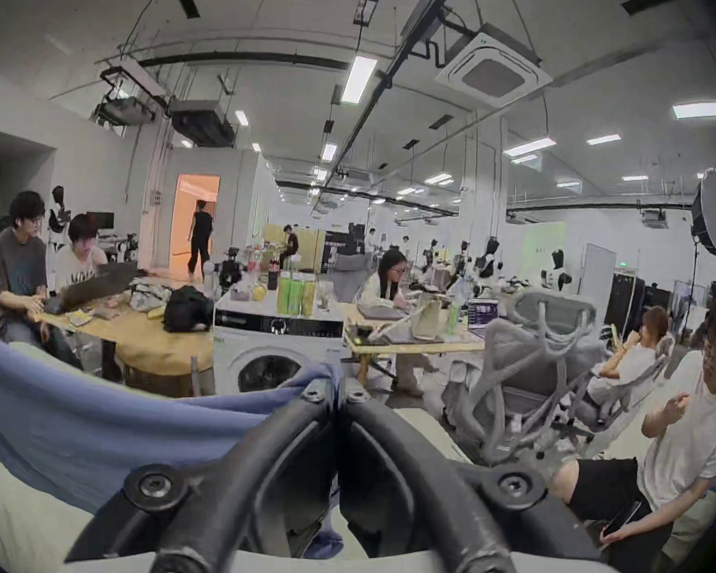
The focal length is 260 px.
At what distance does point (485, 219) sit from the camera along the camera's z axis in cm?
572.3

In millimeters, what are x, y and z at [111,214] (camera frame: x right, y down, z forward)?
(-4942, -1382, 3393)

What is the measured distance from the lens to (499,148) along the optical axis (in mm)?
5419

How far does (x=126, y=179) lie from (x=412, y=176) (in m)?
8.301

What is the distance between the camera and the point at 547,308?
73.7 centimetres

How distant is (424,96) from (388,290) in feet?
19.182

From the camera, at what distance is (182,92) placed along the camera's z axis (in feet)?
12.086

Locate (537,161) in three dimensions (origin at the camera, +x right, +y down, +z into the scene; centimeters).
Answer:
(539.4, -350.5, 579.7)

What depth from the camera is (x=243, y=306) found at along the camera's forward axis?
3.523 feet

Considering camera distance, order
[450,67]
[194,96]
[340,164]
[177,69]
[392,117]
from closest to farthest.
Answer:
1. [450,67]
2. [177,69]
3. [194,96]
4. [392,117]
5. [340,164]

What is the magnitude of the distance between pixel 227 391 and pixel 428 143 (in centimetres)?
868.5

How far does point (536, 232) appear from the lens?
13.489 feet

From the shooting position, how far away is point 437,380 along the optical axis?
225.7 centimetres

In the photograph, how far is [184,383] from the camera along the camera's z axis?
1.068 meters

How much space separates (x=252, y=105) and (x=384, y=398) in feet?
25.549

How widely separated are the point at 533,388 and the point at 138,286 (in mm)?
1844

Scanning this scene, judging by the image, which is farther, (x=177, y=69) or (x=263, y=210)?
(x=263, y=210)

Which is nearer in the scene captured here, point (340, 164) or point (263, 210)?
point (263, 210)

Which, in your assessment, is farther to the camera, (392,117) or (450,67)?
(392,117)

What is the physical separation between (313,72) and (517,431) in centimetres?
681.3

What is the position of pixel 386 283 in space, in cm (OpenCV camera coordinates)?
(21.6, -2.4, 193.8)

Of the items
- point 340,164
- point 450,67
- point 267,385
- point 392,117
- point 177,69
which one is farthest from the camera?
point 340,164

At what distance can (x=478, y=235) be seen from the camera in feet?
18.924
